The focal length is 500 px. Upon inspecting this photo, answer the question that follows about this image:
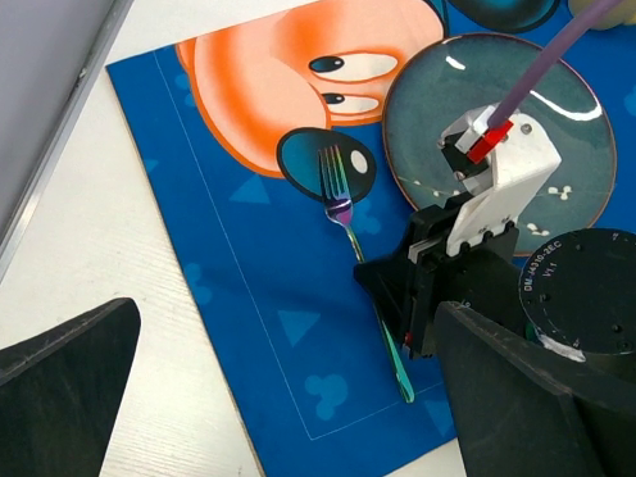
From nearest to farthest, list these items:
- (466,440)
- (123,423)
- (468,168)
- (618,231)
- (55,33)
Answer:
1. (466,440)
2. (618,231)
3. (468,168)
4. (123,423)
5. (55,33)

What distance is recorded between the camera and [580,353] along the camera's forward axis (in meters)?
0.182

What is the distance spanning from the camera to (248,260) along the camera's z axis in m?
0.412

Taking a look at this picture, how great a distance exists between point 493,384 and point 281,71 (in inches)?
16.08

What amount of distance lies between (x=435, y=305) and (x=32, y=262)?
0.316 meters

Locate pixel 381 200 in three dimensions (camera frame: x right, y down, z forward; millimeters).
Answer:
(55, -33, 440)

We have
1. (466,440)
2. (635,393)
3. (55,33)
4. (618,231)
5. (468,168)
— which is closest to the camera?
(635,393)

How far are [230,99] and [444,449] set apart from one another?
13.64 inches

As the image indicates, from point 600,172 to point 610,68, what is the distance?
131 mm

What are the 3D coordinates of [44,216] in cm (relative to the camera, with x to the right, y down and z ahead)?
(-22.7, -1.9, 40.7)

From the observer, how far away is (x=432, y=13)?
1.638 ft

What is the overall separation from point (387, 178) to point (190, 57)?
0.691ft

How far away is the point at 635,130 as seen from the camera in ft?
1.612

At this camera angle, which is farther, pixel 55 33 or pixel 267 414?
pixel 55 33

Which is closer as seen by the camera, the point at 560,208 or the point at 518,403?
the point at 518,403

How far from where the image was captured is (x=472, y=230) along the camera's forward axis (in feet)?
0.927

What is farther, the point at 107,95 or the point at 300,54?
the point at 300,54

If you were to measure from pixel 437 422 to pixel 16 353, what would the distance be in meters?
0.362

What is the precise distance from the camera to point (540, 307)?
0.193 m

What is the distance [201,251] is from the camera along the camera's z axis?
408mm

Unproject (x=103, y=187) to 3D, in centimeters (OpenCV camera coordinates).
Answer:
(-18.1, -4.3, 41.7)

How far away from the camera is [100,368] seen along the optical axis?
0.121m

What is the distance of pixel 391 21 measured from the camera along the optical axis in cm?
49.1
